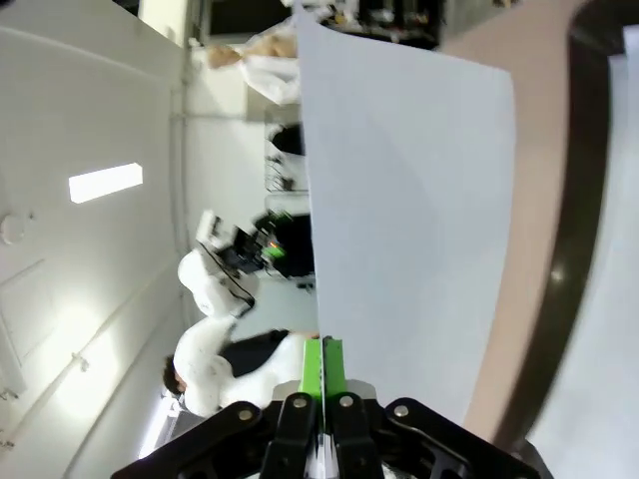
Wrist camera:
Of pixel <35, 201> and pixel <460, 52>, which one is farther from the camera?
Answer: Of pixel <460, 52> and pixel <35, 201>, the more distant from the viewpoint is pixel <35, 201>.
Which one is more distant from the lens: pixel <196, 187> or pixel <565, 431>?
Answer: Comparing how far pixel <196, 187> and pixel <565, 431> are from the camera, the farther is pixel <196, 187>.
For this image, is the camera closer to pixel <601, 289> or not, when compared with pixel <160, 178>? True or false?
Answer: true
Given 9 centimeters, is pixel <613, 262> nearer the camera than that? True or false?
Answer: false
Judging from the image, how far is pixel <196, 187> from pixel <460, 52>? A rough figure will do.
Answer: Pixel <196, 187> and pixel <460, 52> sit about 465 centimeters from each other.
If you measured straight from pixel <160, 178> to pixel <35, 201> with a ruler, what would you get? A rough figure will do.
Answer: From pixel <160, 178> to pixel <35, 201> it is 220 centimeters.
